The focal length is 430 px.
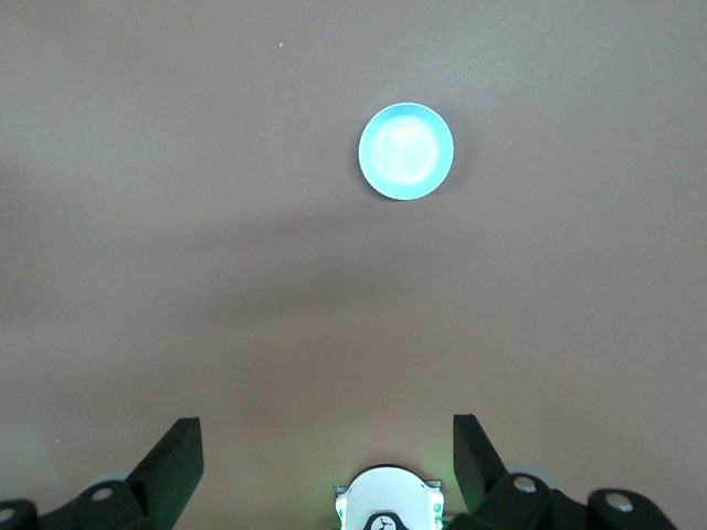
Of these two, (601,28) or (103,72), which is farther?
(103,72)

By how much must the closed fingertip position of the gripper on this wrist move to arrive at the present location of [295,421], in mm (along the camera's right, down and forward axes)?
(-91, 200, 553)

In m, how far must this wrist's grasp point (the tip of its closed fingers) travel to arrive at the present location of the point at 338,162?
0.477

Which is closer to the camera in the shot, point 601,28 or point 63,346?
point 601,28

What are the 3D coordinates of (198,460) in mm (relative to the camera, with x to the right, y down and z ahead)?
(-55, 67, 147)

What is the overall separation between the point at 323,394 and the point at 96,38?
61.1 centimetres

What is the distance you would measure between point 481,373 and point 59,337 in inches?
27.34

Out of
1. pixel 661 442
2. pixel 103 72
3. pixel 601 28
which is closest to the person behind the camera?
pixel 601 28

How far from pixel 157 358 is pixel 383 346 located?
375mm

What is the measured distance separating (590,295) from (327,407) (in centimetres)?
44.1

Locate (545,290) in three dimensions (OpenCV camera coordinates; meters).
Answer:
(0.275, 0.035, 0.620)

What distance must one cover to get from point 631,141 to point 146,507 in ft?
2.130

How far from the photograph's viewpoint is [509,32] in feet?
1.746

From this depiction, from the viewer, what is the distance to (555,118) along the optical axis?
21.87 inches

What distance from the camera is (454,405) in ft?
2.247

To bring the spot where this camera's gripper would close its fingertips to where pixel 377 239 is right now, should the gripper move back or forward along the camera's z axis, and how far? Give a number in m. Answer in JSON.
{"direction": "forward", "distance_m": 0.456}

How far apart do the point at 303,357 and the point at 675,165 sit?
0.591m

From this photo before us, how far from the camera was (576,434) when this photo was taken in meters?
0.683

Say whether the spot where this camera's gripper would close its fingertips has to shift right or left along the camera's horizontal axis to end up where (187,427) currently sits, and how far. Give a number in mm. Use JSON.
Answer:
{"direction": "left", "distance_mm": 45}

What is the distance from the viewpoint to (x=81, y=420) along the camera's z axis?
29.63 inches

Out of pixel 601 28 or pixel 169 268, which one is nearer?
pixel 601 28

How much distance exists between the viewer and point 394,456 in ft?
2.367

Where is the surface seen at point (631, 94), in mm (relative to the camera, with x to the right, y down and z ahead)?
(351, -220, 540)

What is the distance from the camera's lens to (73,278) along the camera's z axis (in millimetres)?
675

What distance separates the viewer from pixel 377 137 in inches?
22.28

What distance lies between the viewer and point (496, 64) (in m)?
0.544

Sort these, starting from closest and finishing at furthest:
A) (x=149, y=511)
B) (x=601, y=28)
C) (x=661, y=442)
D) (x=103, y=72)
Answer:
(x=149, y=511) → (x=601, y=28) → (x=103, y=72) → (x=661, y=442)
